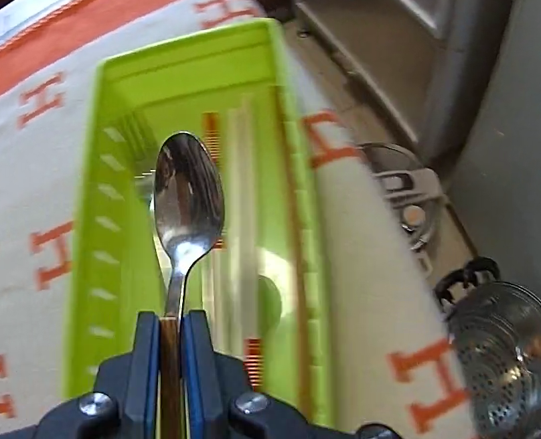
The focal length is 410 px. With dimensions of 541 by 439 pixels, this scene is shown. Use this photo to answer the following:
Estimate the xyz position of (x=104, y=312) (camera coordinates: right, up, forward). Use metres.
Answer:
(-0.084, -0.049, 0.194)

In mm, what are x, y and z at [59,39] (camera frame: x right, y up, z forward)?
(-193, 176, 327)

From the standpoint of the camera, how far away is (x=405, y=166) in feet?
2.62

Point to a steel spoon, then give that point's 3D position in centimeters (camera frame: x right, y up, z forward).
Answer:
[187, 196], at (-2.7, 0.8, 13.2)

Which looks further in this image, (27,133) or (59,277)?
(27,133)

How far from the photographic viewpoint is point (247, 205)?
0.738 ft

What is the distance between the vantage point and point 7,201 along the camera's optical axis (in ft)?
0.85

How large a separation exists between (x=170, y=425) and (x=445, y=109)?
712 mm

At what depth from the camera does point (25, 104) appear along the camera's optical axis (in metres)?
0.30

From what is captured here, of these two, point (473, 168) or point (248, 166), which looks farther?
point (473, 168)

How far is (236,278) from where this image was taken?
0.21m

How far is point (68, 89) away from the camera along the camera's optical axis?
0.966 ft

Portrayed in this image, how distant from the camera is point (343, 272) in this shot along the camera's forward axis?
20.8cm

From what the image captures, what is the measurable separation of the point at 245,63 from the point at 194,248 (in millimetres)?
160

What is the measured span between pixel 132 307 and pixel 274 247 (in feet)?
0.28

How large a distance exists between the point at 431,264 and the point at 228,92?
2.227 feet

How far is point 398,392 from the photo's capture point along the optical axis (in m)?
0.18

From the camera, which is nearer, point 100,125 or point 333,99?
point 100,125
